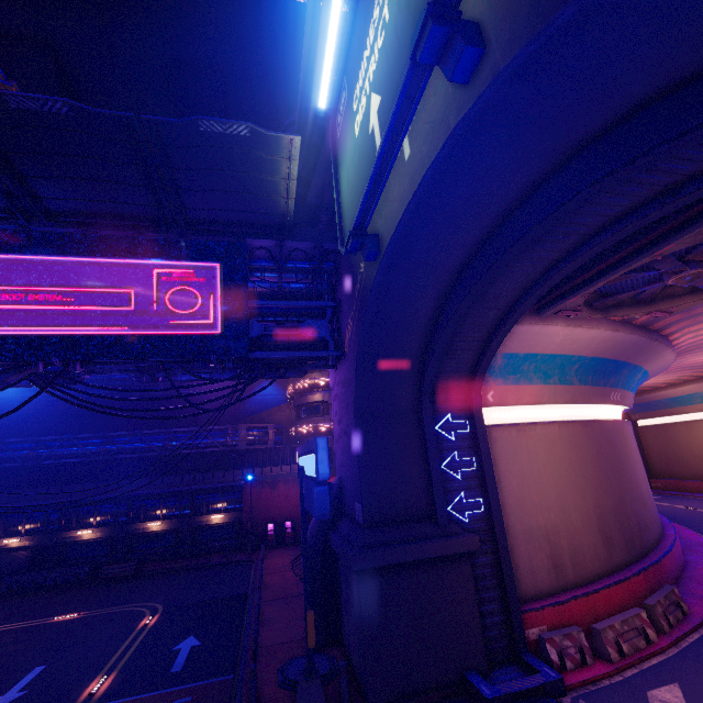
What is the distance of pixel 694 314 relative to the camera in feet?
53.4

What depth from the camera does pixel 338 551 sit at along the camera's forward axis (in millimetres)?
12391

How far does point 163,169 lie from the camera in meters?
10.8

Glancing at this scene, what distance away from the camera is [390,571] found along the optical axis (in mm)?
11156

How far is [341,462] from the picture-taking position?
15352 mm

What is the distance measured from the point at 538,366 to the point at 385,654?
1182 cm

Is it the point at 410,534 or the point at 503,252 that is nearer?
the point at 503,252

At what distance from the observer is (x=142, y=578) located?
2538cm

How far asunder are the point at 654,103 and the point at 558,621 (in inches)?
599

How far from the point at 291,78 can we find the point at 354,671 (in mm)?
77639

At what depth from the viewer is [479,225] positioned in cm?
865

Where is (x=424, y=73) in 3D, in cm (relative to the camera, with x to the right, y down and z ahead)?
(119, -455, 574)

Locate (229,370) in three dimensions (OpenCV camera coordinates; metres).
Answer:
(-5.19, 0.81, 14.90)

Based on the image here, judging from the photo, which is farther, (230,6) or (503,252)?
(230,6)

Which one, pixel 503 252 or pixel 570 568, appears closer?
pixel 503 252

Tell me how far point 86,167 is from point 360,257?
8622 mm

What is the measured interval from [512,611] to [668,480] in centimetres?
4395

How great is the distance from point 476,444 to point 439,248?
25.9ft

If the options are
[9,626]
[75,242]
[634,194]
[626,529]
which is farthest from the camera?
[9,626]

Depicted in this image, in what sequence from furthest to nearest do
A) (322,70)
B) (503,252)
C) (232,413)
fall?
(232,413) > (322,70) > (503,252)

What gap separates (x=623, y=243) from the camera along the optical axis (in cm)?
885

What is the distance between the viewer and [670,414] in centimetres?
4084

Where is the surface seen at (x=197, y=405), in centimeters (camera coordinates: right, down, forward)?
(-565, 199, 1286)
